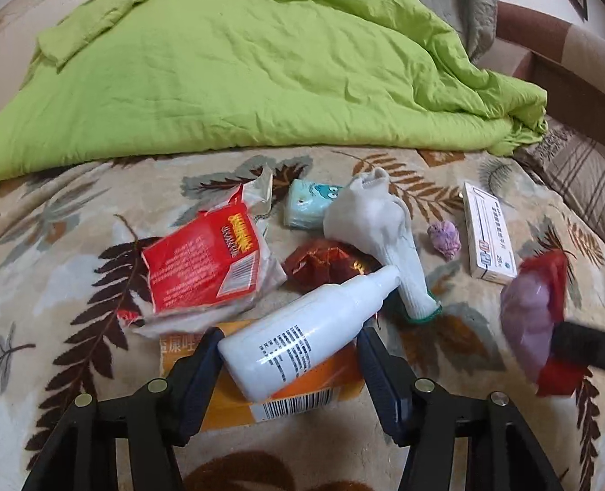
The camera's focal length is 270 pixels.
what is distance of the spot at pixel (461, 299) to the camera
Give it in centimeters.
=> 18.5 cm
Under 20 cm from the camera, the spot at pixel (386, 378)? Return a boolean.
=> true
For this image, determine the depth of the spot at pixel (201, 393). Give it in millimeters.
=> 79 mm
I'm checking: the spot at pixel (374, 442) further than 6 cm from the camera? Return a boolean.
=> true
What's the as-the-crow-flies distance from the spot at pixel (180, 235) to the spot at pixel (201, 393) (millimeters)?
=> 103 mm
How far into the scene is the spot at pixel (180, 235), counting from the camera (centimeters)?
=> 15.4 cm
